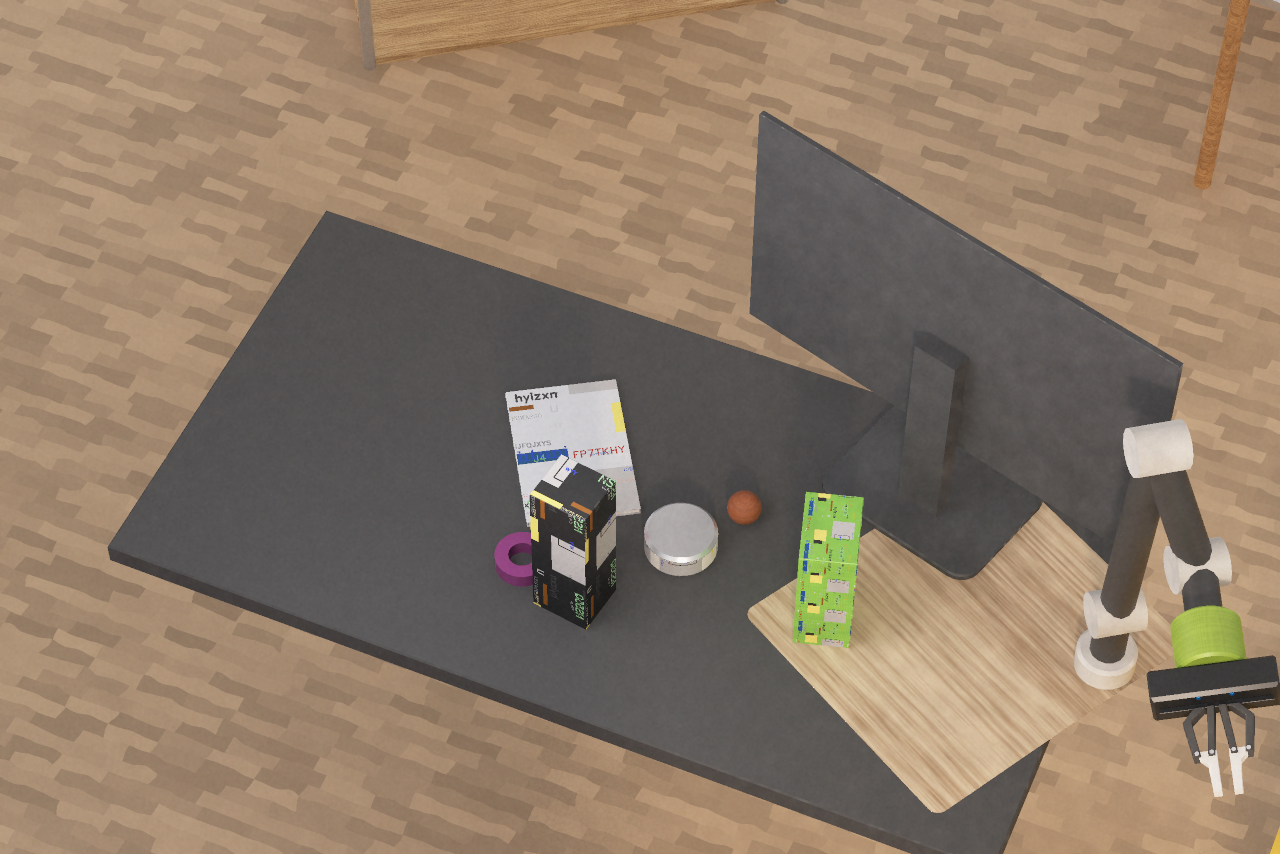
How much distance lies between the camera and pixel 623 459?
3.831 meters

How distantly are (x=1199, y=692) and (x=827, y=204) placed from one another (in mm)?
681

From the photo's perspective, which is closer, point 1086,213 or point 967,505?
point 967,505

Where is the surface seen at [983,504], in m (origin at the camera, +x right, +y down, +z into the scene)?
(0.399, 0.090, 3.791)

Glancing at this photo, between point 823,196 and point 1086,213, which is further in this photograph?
point 1086,213

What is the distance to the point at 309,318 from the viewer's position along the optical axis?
13.030 ft

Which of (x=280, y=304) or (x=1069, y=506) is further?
(x=280, y=304)

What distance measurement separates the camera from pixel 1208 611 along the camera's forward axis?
11.003 ft

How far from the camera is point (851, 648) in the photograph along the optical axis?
367.9cm

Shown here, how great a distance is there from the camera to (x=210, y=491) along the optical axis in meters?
3.810

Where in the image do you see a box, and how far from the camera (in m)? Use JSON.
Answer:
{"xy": [827, 569], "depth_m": 3.564}

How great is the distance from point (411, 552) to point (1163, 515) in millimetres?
896

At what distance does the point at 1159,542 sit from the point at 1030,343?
136.3 centimetres

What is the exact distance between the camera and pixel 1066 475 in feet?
11.808

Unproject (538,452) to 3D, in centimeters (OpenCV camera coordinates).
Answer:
(-11.9, 3.0, 383.6)

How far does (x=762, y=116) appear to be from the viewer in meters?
3.555

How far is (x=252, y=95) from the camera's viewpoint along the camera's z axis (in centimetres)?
532.3

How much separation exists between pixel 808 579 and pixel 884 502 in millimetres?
245
